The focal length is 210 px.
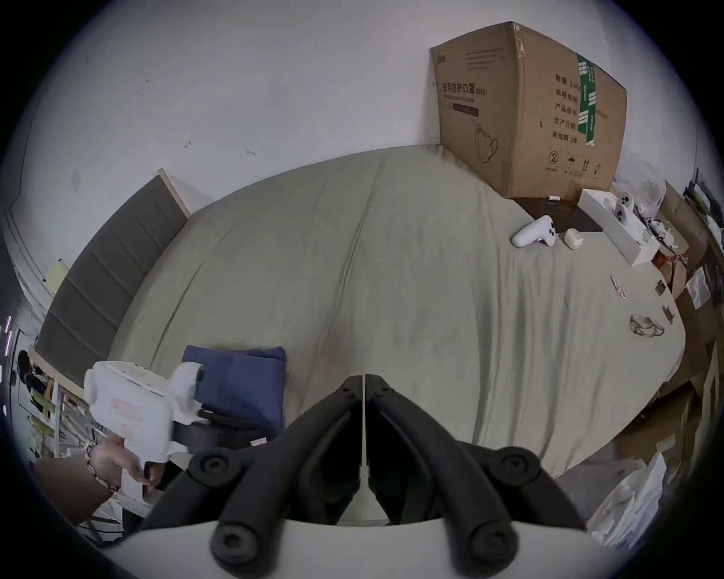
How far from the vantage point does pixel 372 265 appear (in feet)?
1.295

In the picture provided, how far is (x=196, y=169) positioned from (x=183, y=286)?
33.41 inches

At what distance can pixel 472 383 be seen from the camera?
235mm

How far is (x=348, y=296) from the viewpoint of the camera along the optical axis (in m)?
0.361

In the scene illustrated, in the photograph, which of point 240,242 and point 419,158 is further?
point 419,158

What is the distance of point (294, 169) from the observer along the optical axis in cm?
93.4

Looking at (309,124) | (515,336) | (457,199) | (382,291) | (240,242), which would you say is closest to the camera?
(515,336)

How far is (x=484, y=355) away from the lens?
25.3 cm

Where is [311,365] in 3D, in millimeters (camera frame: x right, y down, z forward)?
(-73, 110, 295)

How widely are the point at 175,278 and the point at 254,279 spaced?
0.424 m

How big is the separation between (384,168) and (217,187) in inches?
37.99

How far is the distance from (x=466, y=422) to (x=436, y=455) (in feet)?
0.727

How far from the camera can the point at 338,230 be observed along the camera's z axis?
0.487 meters

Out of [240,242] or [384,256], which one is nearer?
[384,256]

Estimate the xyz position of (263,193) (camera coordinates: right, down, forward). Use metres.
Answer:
(-0.425, -0.420, 0.806)

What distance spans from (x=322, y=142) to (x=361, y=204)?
1.966ft

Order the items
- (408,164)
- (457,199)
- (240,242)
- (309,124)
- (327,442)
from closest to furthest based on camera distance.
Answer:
(327,442) → (457,199) → (240,242) → (408,164) → (309,124)

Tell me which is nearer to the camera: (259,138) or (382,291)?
(382,291)

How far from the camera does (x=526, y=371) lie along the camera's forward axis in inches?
8.75

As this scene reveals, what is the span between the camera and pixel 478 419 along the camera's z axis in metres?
0.205

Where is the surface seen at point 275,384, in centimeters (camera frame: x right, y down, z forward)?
(-12.1, 13.2, 26.4)

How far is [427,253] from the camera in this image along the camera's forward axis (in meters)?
0.388

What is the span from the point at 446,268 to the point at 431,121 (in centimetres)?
89.1
